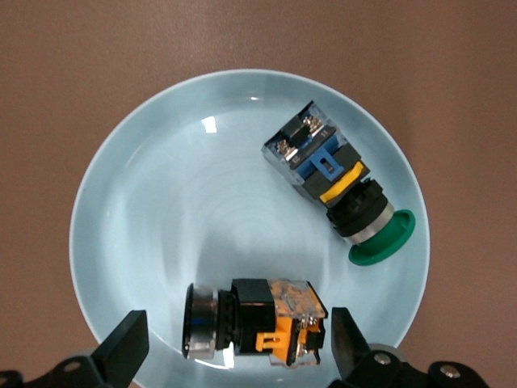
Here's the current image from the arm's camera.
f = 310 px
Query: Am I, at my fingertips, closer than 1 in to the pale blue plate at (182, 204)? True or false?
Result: False.
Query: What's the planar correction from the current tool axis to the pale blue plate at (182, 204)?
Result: Left 1.3 in; up 2.3 in.
